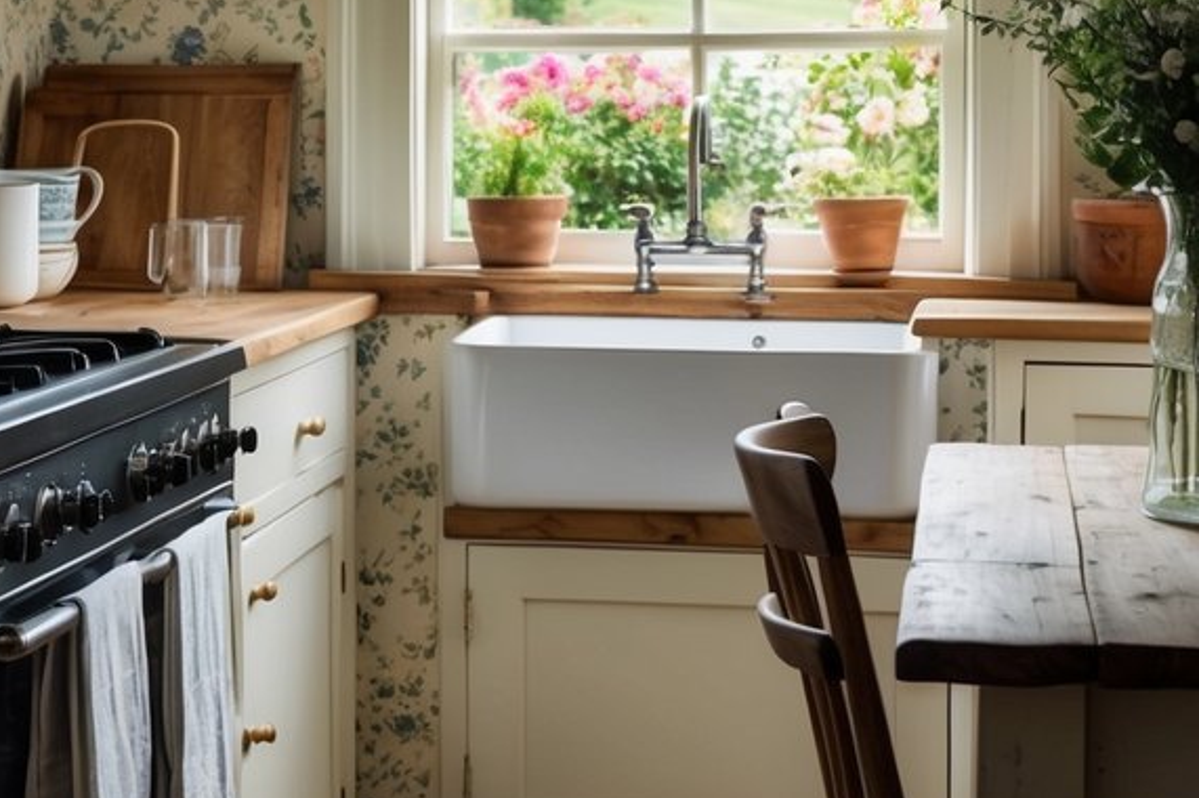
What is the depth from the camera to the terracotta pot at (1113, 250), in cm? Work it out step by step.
Edges: (1118, 196), (1118, 304)
Actual size across the view ≈ 15.5 cm
Size in pixels = 304 − 196 = 108 px
Focal length ≈ 2730 px
Distance = focal length × actual size ÷ size in pixels = 2730 × 15.5 ÷ 108 = 391.8 cm
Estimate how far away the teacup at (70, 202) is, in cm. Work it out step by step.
Edges: (66, 166), (66, 246)
Actual size across the view ≈ 11.0 cm
Size in pixels = 246 − 166 = 80 px
Distance = focal length × actual size ÷ size in pixels = 2730 × 11.0 ÷ 80 = 375.4 cm
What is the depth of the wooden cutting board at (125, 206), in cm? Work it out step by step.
Edges: (122, 117), (132, 290)
Actual size across the view ≈ 26.8 cm
Size in pixels = √((132 − 122)² + (290 − 117)²) = 173 px
Distance = focal length × actual size ÷ size in pixels = 2730 × 26.8 ÷ 173 = 422.9 cm
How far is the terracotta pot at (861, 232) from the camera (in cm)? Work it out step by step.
Edges: (814, 214), (907, 214)
Actual size across the view ≈ 13.8 cm
Size in pixels = 907 − 814 = 93 px
Distance = focal length × actual size ÷ size in pixels = 2730 × 13.8 ÷ 93 = 405.1 cm
